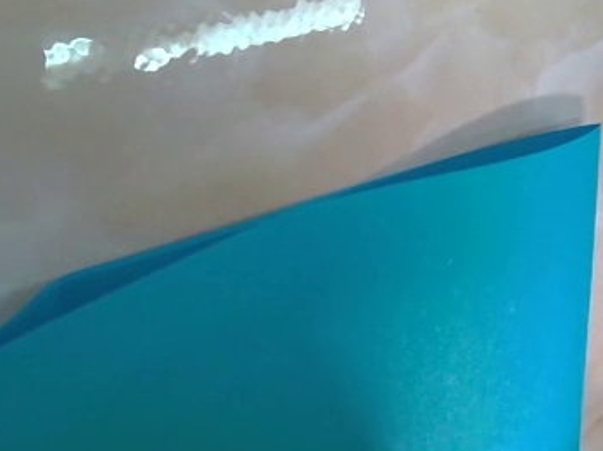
Relative to the camera, the flat sheet located at (339, 332) sits at a depth of 8.1 centimetres.
Between the flat sheet located at (339, 332) and the surface at (329, 125), the distance is 2.4 centimetres.
The distance between the lens and the surface at (538, 99) is 9.0 centimetres.
In camera coordinates, the surface at (329, 125) has a depth of 7.6 centimetres.
In this image, the depth of the surface at (398, 222) is roughly 8.1 centimetres.
The surface at (584, 66) and the surface at (318, 33) differ in depth, and the closer of them is the surface at (318, 33).
